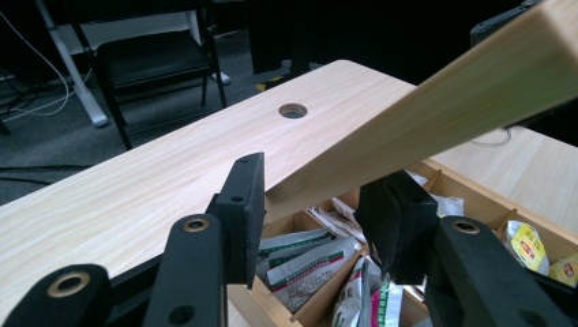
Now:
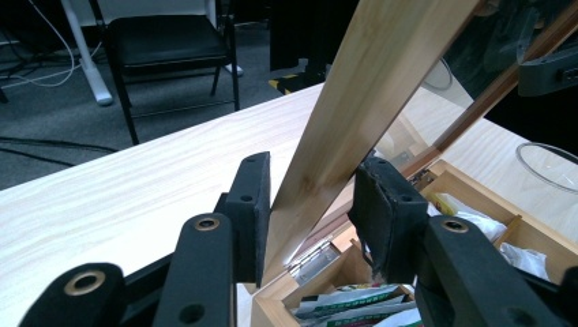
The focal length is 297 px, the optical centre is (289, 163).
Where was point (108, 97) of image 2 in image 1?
[103, 119]
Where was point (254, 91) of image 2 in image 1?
[242, 97]
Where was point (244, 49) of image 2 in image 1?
[230, 58]
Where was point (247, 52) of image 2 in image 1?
[233, 60]
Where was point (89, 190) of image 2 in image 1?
[85, 193]
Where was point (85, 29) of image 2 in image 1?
[75, 57]
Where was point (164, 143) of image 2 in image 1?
[148, 148]
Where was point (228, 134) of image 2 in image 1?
[204, 134]
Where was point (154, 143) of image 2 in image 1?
[141, 149]
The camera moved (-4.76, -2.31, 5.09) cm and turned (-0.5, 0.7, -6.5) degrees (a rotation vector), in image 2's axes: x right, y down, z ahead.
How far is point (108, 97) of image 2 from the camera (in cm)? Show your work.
In image 1: (103, 119)
Lens distortion: small
With the camera's turn undone = (103, 119) rotated by (0.5, -0.7, 6.5) degrees = (104, 95)
Shift in x = 104 - 108 = -4 px, too small to triangulate
Estimated depth ≈ 144.1 cm
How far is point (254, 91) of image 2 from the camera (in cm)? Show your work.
In image 1: (242, 97)
Lens distortion: small
With the camera's turn undone = (242, 97) rotated by (0.5, -0.7, 6.5) degrees = (246, 89)
Shift in x = 246 - 254 = -8 px, too small to triangulate
Estimated depth ≈ 168.0 cm
